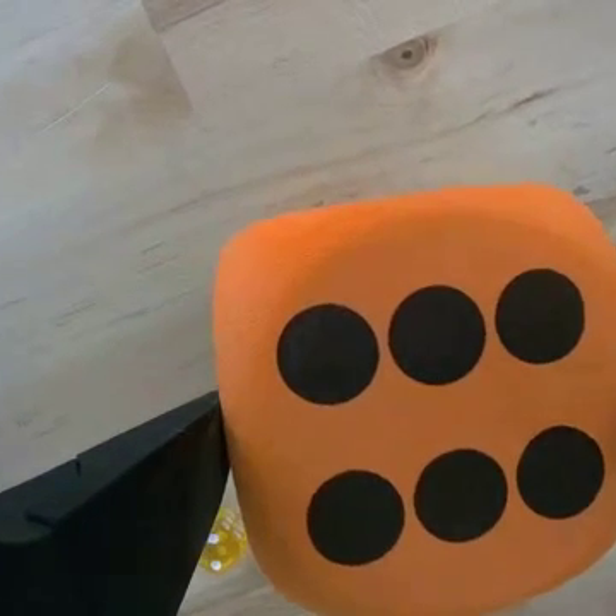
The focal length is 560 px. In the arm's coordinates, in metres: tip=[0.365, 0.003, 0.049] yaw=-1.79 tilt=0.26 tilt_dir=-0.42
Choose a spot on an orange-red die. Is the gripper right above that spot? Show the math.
Orange-red die: at (430, 365)
Going straight down, the gripper lands at: (439, 409)
Gap right in the image ≈ -0.004 m
Gap up in the image ≈ 0.011 m
Image right, in the arm's axes = (cos(yaw), sin(yaw)) = (cos(-1.79), sin(-1.79)) = (-0.217, -0.976)
Image up, in the arm's axes = (-sin(yaw), cos(yaw)) = (0.976, -0.217)
Move = gap right · image right + gap up · image up = -0.004 · (-0.217, -0.976) + 0.011 · (0.976, -0.217) = (0.012, 0.002) m
New position = tip + move = (0.365, 0.003) + (0.012, 0.002) = (0.377, 0.005) m
Distance to move = √(0.012² + 0.002²) = 0.012 m
Lined up (within 0.02 m)? 0.012 < 0.02, so yes
